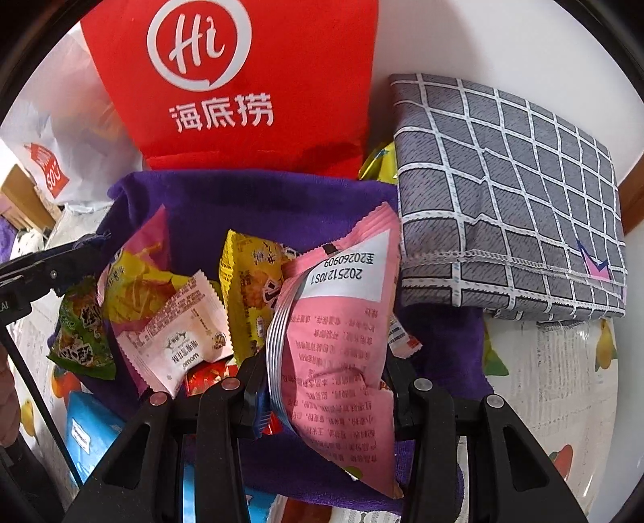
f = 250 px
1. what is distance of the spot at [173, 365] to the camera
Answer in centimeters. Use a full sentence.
Along the camera's viewing axis, the spot at [173, 365] is 11.9 cm out.
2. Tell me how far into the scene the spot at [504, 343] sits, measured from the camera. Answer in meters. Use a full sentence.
In this image, the depth of the spot at [504, 343] is roughly 0.154 m.
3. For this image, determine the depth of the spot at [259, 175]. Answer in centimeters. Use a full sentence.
From the viewpoint of this photo, the spot at [259, 175] is 18.5 cm away.
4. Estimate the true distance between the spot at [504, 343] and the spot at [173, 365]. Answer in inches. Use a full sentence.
The vector from the spot at [504, 343] to the spot at [173, 365] has a length of 9.2 in.
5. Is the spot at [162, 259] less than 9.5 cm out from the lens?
No
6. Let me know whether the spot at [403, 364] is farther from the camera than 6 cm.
Yes
